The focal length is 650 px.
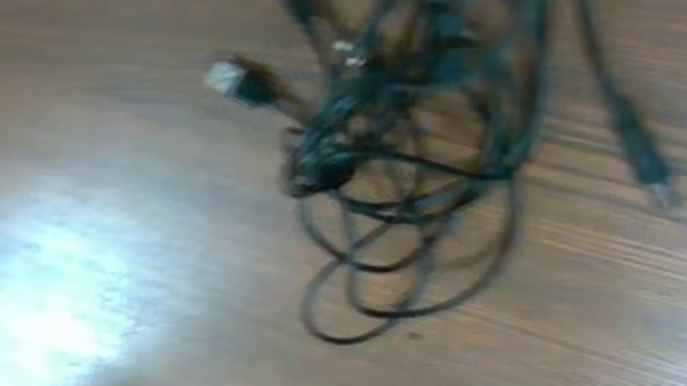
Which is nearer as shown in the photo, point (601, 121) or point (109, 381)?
point (601, 121)

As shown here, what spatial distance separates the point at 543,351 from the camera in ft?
1.006

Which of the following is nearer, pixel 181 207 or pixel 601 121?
pixel 601 121

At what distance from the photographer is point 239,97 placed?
326 millimetres

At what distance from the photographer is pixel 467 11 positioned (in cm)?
28.3

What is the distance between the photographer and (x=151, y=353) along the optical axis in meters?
0.387

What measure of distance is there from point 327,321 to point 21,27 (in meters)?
0.243

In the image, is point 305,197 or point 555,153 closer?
point 555,153

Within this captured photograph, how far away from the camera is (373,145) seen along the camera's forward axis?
1.016 feet

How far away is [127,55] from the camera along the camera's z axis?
34.3cm

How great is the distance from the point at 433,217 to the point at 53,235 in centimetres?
23.9

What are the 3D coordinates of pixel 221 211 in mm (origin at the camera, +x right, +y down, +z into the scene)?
(-66, 10, 347)

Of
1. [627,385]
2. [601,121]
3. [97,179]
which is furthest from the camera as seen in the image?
[97,179]

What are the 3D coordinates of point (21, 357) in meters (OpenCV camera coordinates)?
(-0.225, 0.115, 0.430)

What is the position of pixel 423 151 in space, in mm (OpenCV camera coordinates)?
(36, -19, 303)

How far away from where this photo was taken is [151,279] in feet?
1.226

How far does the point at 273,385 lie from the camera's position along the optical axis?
1.190 ft

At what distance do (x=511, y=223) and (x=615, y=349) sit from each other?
7.2 cm

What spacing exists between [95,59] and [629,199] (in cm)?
27.5

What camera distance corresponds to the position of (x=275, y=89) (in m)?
0.320

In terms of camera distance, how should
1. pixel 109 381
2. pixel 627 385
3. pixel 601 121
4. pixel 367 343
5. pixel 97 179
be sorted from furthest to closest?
1. pixel 109 381
2. pixel 97 179
3. pixel 367 343
4. pixel 627 385
5. pixel 601 121

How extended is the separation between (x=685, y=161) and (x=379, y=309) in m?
0.149
